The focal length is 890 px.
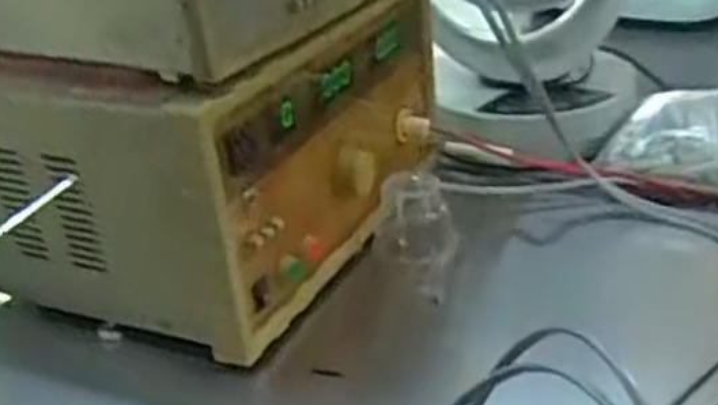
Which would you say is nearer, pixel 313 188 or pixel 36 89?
pixel 36 89

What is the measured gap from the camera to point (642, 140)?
0.708 meters

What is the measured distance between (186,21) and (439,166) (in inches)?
14.10

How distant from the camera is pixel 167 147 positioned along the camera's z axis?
48.8cm

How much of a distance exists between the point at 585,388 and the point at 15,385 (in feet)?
1.117

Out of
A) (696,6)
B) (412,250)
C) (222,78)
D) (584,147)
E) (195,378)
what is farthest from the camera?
(696,6)

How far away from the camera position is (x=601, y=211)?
694 millimetres

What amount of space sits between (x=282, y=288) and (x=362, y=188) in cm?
10.5

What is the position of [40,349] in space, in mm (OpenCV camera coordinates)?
(-220, 102, 623)

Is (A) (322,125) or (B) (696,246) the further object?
(B) (696,246)

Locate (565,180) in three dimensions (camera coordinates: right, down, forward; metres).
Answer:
(0.164, -0.018, 0.706)

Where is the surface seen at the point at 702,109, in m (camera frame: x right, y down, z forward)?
(0.279, -0.076, 0.720)

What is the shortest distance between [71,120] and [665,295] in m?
0.439

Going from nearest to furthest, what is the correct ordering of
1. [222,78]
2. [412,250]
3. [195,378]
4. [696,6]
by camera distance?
1. [222,78]
2. [195,378]
3. [412,250]
4. [696,6]

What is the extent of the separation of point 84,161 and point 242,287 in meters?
0.118

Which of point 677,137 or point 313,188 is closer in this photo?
point 313,188

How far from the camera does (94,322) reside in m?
0.601

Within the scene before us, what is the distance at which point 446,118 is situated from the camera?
2.514ft

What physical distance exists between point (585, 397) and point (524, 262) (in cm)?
18.2

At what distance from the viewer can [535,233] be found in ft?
2.256

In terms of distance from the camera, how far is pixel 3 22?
1.769 feet

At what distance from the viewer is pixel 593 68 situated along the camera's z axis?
2.654ft

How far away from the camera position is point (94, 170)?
53.1 centimetres
